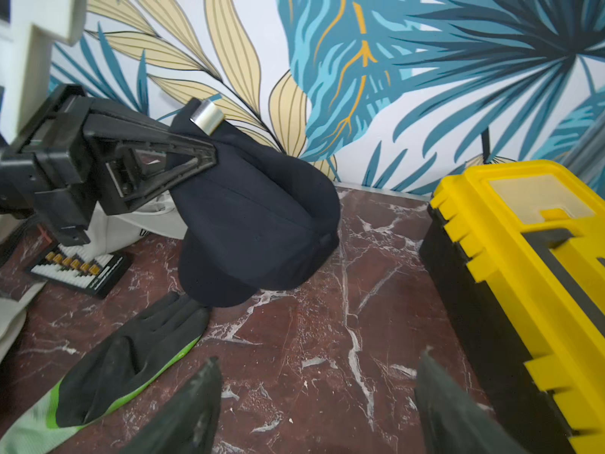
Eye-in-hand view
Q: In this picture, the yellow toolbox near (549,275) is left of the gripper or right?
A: right
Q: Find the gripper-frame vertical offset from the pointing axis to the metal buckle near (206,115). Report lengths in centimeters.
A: up 7.0 cm
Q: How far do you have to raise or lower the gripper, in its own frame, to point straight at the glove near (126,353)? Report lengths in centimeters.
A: down 20.5 cm
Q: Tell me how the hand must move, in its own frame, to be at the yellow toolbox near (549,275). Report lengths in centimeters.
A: right 21.5 cm, down 5.8 cm and forward 13.1 cm
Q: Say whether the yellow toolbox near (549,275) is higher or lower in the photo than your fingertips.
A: higher
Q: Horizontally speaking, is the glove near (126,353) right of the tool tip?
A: nope
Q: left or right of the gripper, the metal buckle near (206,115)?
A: left
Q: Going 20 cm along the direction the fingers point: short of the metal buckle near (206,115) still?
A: nope
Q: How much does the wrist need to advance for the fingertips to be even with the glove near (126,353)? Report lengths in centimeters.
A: 16.4 cm
